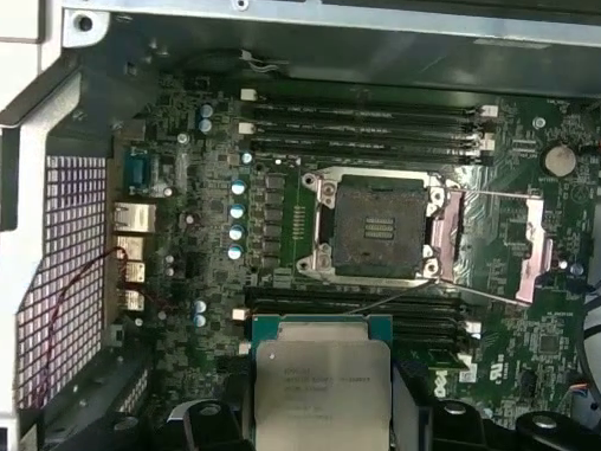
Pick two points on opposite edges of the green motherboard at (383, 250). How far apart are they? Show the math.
Actual span ≈ 29.0 cm
Edges: (146, 238), (588, 261)
Span in the image = sqrt((588 - 146)^2 + (261 - 238)^2) = 443 px
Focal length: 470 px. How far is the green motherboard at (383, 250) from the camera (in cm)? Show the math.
Distance from the camera = focal length * actual span / span in the image = 470 * 29.0 / 443 = 30.8 cm
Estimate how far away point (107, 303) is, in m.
0.275
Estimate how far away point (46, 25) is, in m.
0.150
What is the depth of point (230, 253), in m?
0.298
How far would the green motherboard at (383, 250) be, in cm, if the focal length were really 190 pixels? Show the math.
Distance from the camera = focal length * actual span / span in the image = 190 * 29.0 / 443 = 12.4 cm
